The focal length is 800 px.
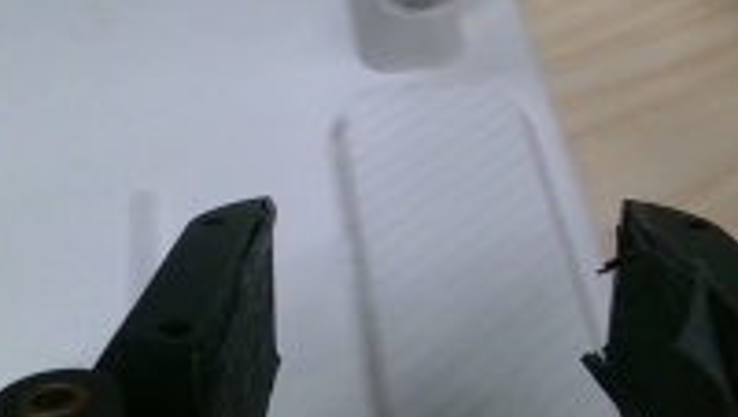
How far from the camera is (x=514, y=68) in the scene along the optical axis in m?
0.19

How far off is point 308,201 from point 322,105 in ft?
0.09

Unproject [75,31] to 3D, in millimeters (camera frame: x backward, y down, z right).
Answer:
(-195, -43, -71)

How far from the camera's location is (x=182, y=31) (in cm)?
19.7

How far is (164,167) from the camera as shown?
0.17 metres

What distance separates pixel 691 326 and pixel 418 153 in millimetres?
103

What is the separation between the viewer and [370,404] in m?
0.15

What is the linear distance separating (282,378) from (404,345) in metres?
0.02

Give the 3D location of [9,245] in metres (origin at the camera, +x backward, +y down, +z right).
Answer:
(-0.162, 0.007, -0.073)

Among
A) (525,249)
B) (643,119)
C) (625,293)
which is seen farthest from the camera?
(643,119)

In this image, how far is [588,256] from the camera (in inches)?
6.51

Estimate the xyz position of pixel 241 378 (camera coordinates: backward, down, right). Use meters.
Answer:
(-0.083, 0.018, -0.013)

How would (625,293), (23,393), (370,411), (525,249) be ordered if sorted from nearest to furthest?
(23,393)
(625,293)
(370,411)
(525,249)

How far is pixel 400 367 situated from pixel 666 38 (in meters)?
0.11

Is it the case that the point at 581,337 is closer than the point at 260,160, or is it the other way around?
the point at 581,337

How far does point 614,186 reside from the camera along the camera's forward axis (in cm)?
17.5

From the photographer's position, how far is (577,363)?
0.500 feet

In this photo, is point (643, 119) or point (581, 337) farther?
point (643, 119)

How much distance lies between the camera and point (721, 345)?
0.254ft

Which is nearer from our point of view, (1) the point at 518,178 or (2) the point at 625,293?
(2) the point at 625,293

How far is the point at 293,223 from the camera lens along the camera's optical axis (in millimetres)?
168

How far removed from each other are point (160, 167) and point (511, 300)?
0.08 meters

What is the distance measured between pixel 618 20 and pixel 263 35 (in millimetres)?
90
